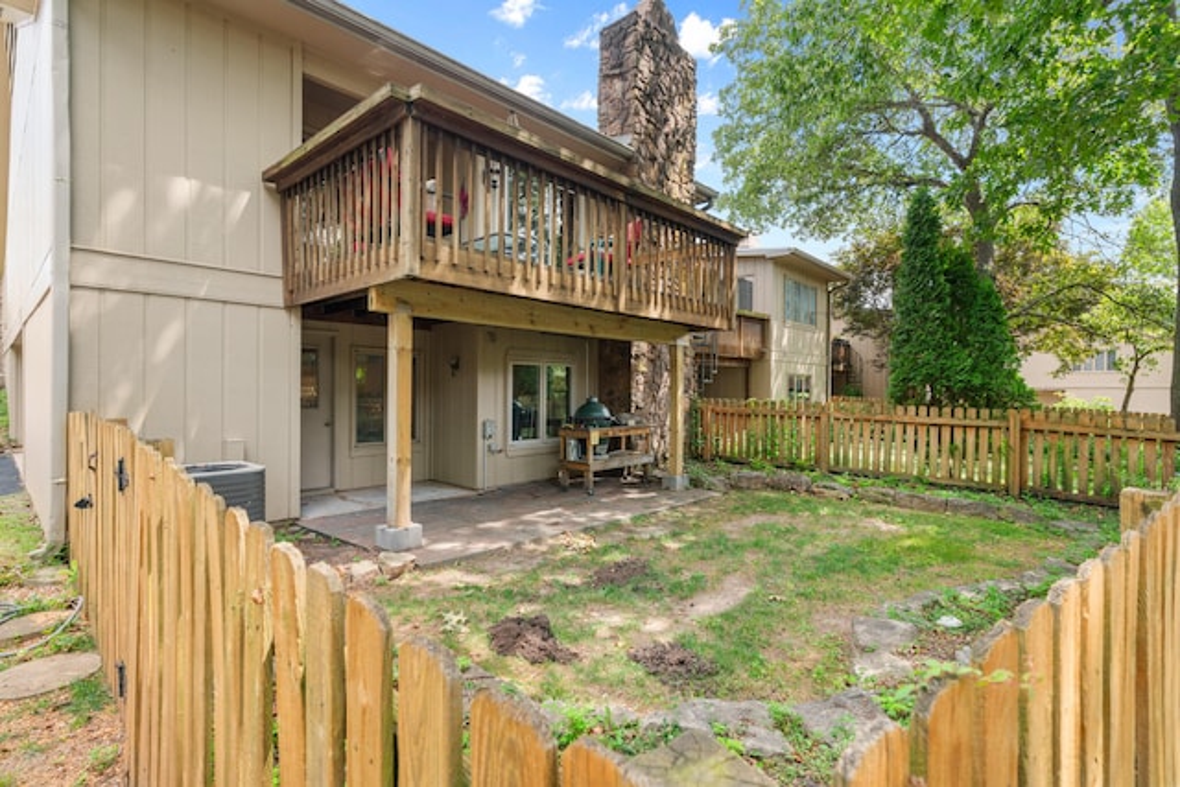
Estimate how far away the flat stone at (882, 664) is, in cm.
309.2
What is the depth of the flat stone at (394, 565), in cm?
475.0
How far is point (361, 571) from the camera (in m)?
4.62
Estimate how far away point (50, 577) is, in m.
4.26
